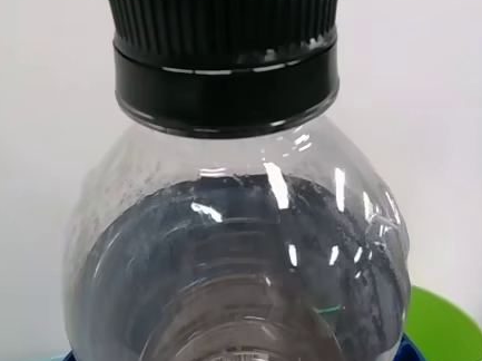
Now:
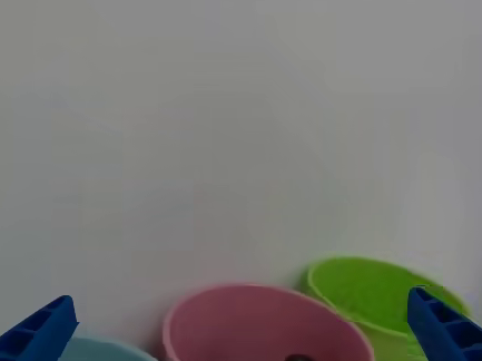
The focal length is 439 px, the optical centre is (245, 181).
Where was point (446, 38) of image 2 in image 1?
[474, 48]
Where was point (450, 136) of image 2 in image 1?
[471, 149]
